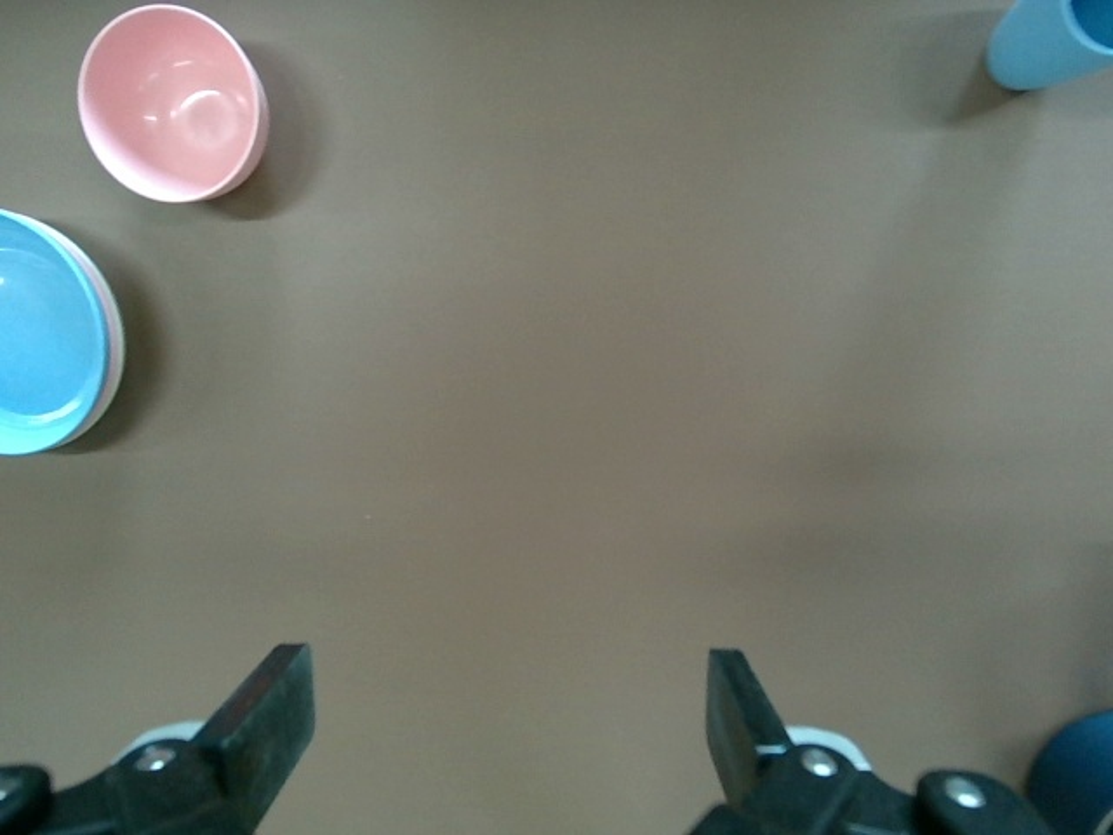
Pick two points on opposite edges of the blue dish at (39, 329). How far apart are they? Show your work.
Actual span ≈ 17.1 cm
Edge pixels: (62, 233), (62, 444)
Apparent span = 444 - 233 = 211 px
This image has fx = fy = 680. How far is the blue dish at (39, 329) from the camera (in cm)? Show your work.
Distance from the camera = focal length × actual span / apparent span = 680 × 17.1 / 211 = 55.1 cm
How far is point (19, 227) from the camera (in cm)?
52.9
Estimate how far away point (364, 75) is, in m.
0.526
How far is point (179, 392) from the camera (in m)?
0.580
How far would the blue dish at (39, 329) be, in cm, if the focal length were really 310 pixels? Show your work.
Distance from the camera = focal length × actual span / apparent span = 310 × 17.1 / 211 = 25.1 cm
